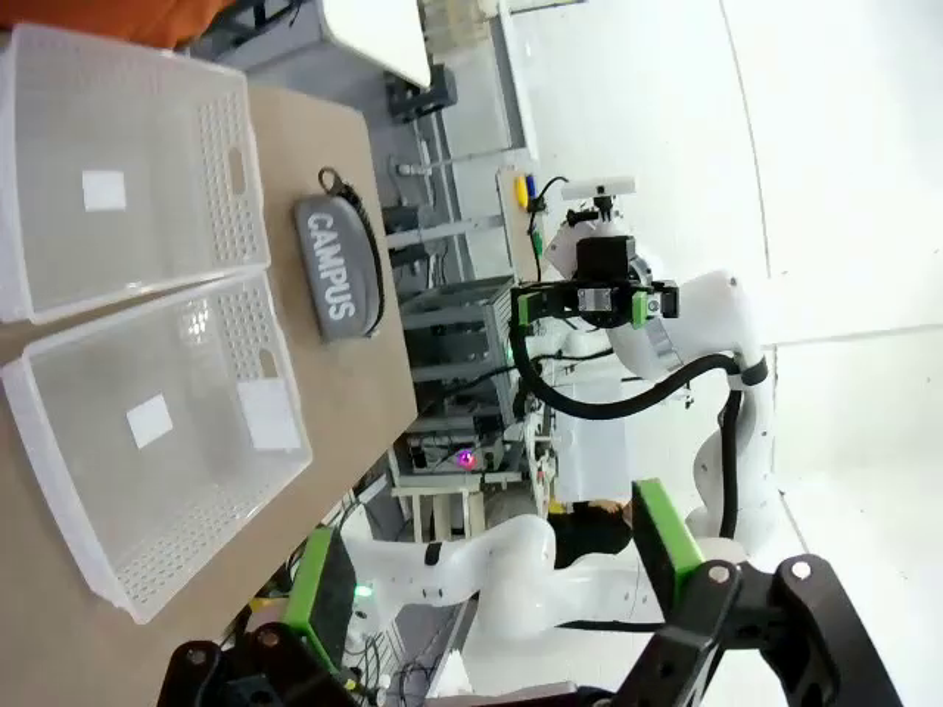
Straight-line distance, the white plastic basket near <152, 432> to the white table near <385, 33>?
I get 40.1 in.
